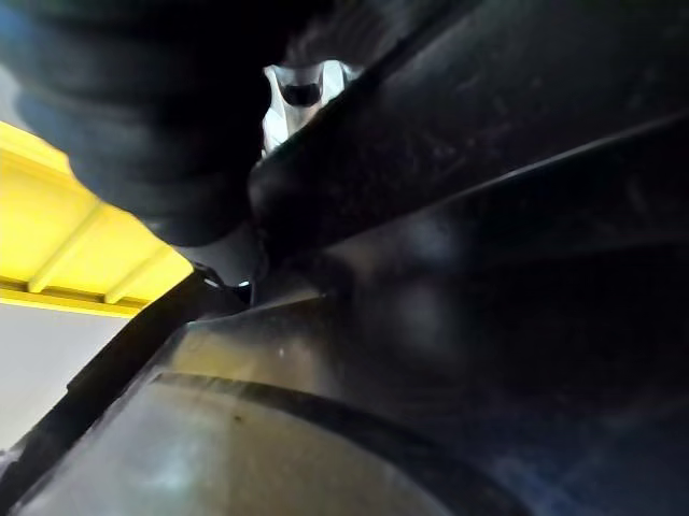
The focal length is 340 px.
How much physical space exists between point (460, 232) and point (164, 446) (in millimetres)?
101

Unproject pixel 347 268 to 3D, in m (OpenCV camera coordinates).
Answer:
(0.007, -0.002, 0.124)

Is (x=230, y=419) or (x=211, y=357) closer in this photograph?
(x=230, y=419)

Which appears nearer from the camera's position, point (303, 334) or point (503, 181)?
point (503, 181)

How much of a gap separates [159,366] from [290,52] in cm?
10.7

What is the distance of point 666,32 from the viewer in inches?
2.42

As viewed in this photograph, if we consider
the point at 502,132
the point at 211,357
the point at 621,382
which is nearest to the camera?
the point at 621,382

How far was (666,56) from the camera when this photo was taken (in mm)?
63

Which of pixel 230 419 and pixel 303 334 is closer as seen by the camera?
pixel 230 419

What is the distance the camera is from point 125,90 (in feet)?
0.216

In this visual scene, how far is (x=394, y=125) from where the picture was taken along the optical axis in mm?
76

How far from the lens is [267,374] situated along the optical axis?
0.106 meters

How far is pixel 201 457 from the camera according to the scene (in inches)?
3.66

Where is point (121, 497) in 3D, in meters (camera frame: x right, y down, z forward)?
(-0.075, 0.081, 0.124)

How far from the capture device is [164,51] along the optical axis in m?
0.061

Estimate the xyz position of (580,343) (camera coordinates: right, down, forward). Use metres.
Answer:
(0.050, 0.014, 0.068)

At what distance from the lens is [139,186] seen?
8.4cm

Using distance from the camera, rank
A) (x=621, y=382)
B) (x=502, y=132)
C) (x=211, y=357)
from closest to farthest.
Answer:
(x=621, y=382)
(x=502, y=132)
(x=211, y=357)

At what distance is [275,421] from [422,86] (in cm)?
9.8

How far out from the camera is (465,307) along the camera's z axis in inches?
3.47

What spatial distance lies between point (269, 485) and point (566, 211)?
0.334 feet

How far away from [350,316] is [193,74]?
0.250ft

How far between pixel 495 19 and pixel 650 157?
0.141 feet
